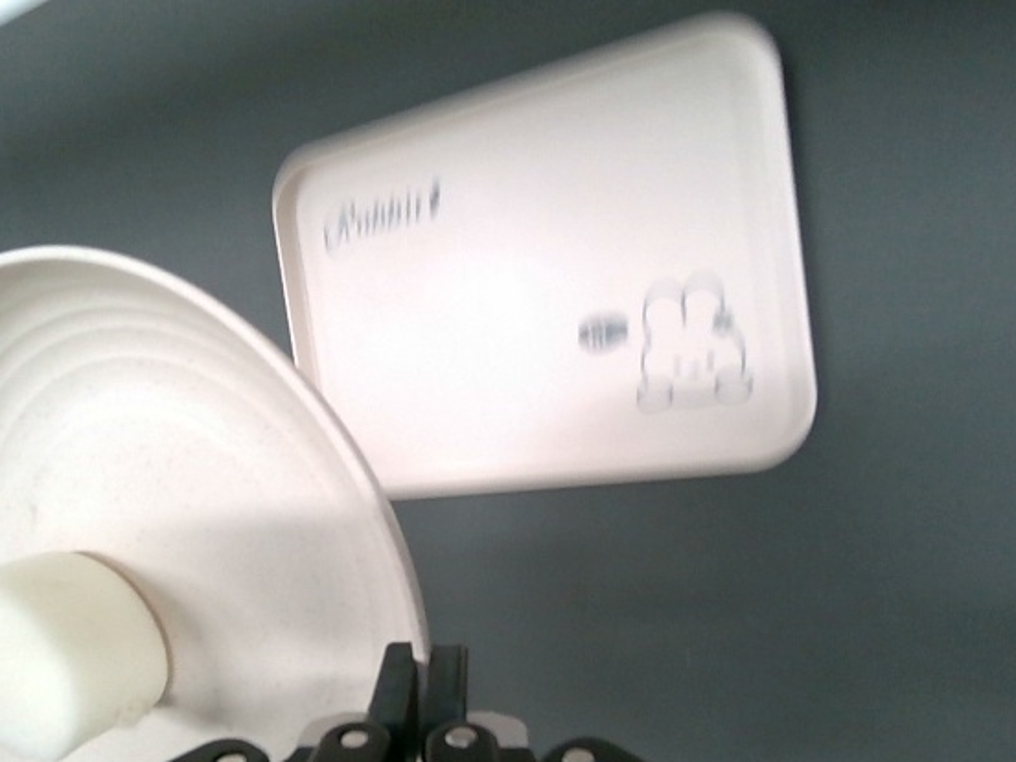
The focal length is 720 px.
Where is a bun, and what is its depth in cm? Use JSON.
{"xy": [35, 654], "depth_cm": 18.4}
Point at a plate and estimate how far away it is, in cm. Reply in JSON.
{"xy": [140, 433], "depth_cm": 19.2}
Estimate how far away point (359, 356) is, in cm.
45.5
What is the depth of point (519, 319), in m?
0.41
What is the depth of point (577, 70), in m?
0.38
